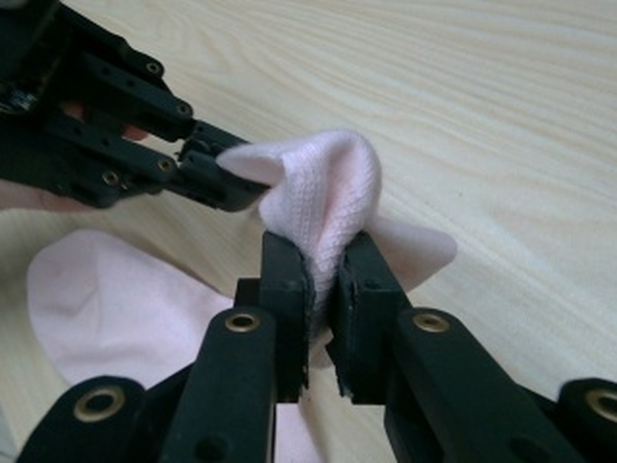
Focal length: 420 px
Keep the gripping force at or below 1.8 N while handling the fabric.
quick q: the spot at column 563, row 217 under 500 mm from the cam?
Yes
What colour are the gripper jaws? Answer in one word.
Black
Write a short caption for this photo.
Two grippers handling a sock
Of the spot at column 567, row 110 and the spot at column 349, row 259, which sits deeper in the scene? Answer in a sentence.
It would be the spot at column 567, row 110.
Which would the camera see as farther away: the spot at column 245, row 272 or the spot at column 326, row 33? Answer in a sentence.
That would be the spot at column 326, row 33.
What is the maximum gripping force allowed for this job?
The maximum gripping force allowed is 1.8 N.
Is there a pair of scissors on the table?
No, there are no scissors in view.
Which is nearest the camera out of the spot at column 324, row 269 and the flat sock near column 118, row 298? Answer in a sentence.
The spot at column 324, row 269 is nearer.
